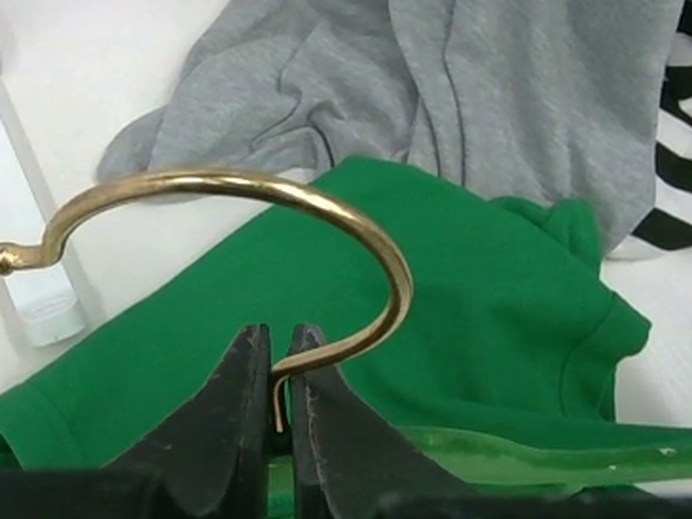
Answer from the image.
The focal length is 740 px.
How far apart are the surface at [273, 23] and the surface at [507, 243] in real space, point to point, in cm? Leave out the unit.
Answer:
20.2
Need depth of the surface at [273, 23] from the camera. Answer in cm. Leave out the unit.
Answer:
44.6
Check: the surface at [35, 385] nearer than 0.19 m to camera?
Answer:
no
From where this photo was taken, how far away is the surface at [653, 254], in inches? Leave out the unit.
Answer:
17.3
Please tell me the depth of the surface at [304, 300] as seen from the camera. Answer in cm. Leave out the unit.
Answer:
36.6
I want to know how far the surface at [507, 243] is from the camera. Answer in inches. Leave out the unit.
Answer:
13.9
